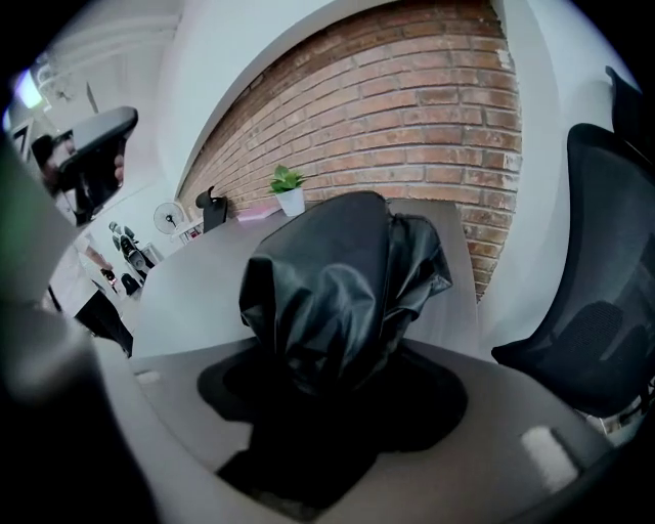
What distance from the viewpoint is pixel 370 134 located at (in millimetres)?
418

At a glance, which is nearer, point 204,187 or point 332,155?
point 332,155

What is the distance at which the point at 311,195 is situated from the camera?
0.707 meters

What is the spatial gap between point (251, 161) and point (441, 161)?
0.969m

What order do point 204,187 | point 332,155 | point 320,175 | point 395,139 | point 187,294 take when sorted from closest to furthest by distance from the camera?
point 187,294 < point 395,139 < point 332,155 < point 320,175 < point 204,187

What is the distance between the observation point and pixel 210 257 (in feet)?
1.464

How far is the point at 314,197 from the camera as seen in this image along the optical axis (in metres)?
0.701

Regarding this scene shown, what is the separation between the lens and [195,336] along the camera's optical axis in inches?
7.48

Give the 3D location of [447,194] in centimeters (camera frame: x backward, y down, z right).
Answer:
(-39.4, -20.3, 37.2)

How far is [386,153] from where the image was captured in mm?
430

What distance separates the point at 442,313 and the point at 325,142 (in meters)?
0.647

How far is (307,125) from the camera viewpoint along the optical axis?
0.502 metres

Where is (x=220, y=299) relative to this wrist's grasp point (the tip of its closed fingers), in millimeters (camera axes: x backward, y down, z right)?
(-146, 23, -199)

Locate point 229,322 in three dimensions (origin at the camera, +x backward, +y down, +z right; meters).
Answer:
(-0.202, 0.097, -0.152)

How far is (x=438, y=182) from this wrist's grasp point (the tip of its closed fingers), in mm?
536

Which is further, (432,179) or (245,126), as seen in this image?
(245,126)

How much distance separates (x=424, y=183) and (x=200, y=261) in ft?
2.609

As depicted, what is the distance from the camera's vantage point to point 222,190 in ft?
3.957

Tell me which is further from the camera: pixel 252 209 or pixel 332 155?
pixel 252 209

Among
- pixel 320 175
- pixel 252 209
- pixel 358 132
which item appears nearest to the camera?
pixel 358 132

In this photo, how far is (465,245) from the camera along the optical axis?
22.8cm

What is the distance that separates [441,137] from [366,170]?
0.266 meters

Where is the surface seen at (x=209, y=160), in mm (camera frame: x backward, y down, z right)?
(-1057, -913, -1102)

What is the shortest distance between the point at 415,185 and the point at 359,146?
0.761 ft

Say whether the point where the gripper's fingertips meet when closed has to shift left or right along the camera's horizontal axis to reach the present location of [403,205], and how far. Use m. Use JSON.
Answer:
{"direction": "right", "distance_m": 0.238}

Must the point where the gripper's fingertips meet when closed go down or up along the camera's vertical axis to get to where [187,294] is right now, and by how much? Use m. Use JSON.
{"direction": "down", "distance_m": 0.032}

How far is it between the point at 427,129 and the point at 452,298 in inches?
18.63
